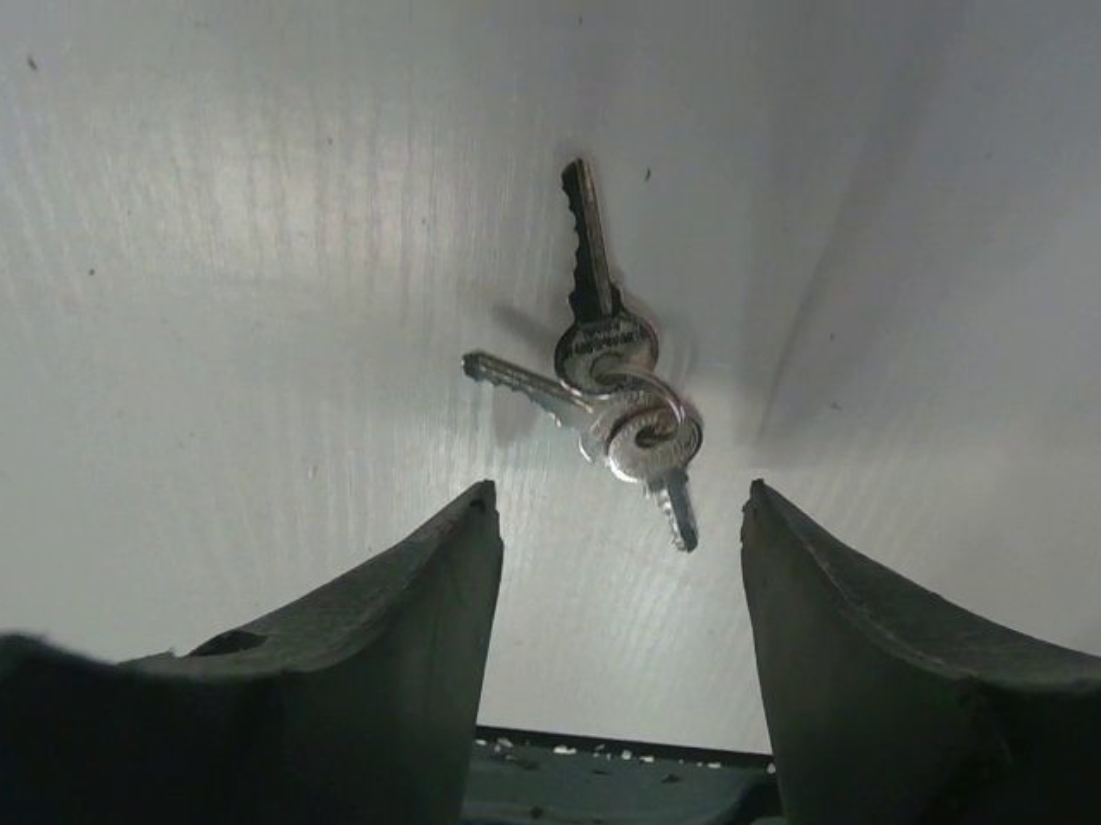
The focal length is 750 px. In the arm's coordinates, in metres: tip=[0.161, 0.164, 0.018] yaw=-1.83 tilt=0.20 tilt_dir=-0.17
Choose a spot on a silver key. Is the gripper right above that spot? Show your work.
Silver key: at (590, 414)
Going straight down, the gripper lands at: (623, 464)
Gap right in the picture ≈ -0.007 m
Gap up in the picture ≈ 0.014 m
Picture right, in the arm's axes = (cos(yaw), sin(yaw)) = (cos(-1.83), sin(-1.83)) = (-0.256, -0.967)
Picture up, in the arm's axes = (-sin(yaw), cos(yaw)) = (0.967, -0.256)
Move = gap right × picture right + gap up × picture up = -0.007 × (-0.256, -0.967) + 0.014 × (0.967, -0.256) = (0.015, 0.003) m
New position = tip + move = (0.161, 0.164) + (0.015, 0.003) = (0.176, 0.167) m
Distance to move = √(0.015² + 0.003²) = 0.015 m
Lined up (within 0.02 m)? 0.015 < 0.02, so yes
